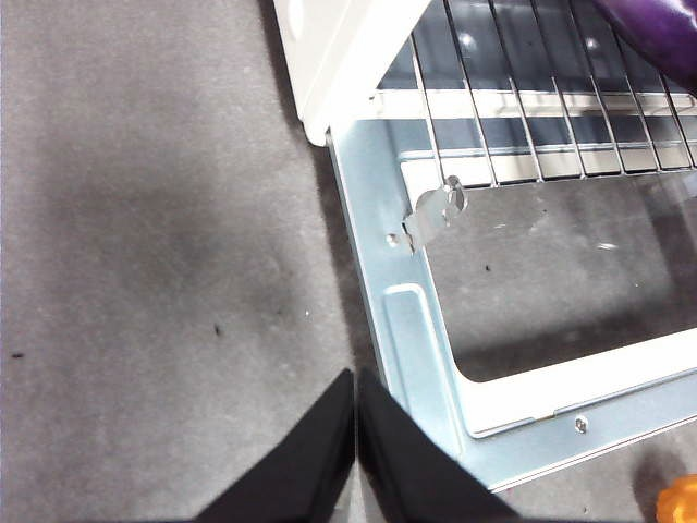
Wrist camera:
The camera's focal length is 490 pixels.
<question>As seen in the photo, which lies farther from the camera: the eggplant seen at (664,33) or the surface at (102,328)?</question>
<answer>The eggplant seen at (664,33)</answer>
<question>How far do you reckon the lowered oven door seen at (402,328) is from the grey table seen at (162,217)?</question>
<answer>Approx. 118 millimetres</answer>
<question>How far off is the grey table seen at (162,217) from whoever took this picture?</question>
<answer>Approx. 224 millimetres</answer>
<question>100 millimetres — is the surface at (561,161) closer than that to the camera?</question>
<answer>Nope</answer>
